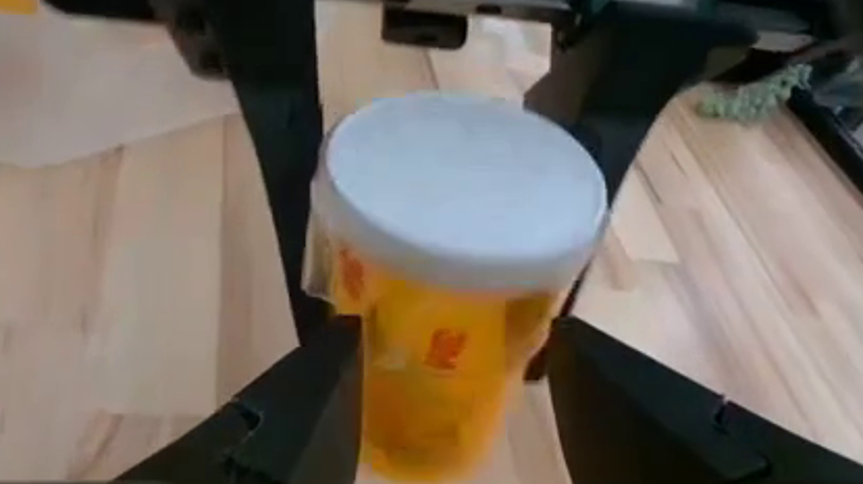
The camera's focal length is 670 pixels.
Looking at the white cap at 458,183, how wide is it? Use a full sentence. The width across the white cap at 458,183 works out to 4.2 cm.
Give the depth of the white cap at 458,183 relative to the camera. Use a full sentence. In camera coordinates, the white cap at 458,183 has a depth of 9.8 cm.
